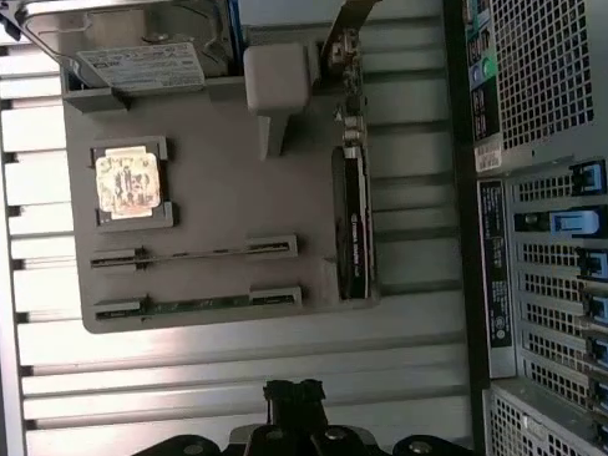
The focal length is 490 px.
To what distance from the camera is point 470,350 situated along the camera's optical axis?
14.40 inches

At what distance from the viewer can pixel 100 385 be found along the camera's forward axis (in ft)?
1.162

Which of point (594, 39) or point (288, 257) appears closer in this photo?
point (594, 39)

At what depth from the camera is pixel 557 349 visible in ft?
1.017

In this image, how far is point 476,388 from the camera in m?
0.368

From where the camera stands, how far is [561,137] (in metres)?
0.260

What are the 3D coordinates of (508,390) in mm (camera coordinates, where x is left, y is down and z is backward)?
(-138, 110, -339)

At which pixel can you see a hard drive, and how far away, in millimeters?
[128, 33], 239 millimeters

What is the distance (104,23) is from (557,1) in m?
0.227

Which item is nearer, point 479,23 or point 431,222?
point 479,23

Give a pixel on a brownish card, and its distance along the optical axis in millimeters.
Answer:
[351,212], 288 millimeters

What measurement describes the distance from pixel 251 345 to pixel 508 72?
0.251 m

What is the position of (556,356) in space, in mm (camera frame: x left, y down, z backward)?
(-155, 80, -311)

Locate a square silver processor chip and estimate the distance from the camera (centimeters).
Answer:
(128, 181), 33.7 centimeters

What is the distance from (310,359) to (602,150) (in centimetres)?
22.9

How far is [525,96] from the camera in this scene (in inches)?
11.63

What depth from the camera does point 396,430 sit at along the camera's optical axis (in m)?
0.369

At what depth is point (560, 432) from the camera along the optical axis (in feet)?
0.916

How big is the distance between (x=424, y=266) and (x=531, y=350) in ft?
0.299
